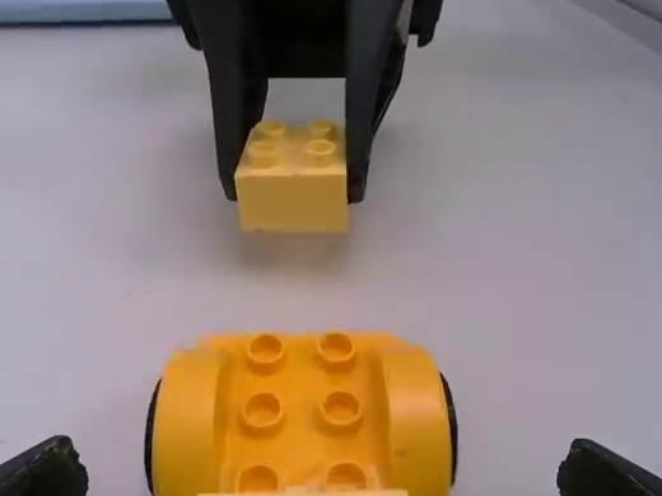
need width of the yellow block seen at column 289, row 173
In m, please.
0.031 m.

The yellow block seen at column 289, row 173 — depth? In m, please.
0.139 m.

